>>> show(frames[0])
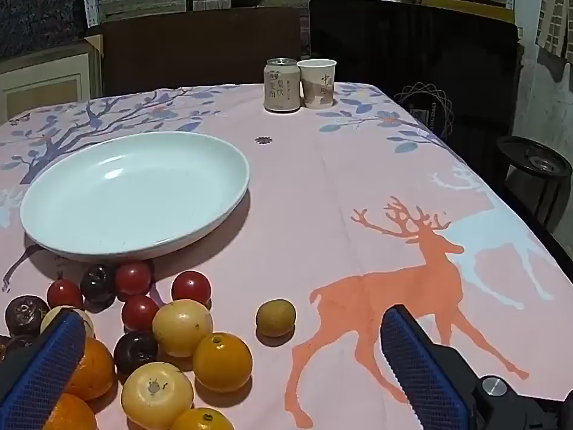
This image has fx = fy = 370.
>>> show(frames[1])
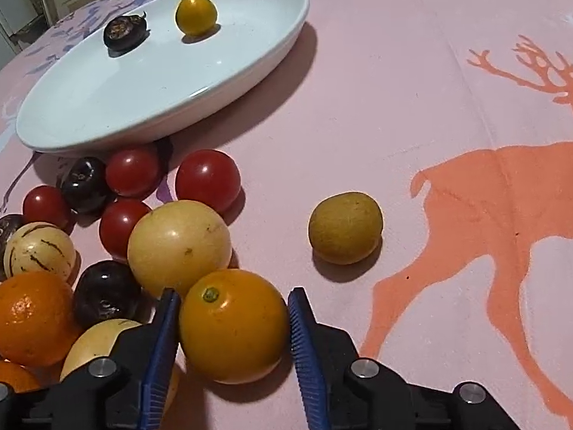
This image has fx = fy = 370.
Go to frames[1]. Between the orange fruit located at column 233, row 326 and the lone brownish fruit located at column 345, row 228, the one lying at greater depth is the lone brownish fruit.
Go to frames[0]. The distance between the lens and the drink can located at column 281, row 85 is 24.3 inches.
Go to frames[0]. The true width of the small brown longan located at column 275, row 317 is 1.1 inches.
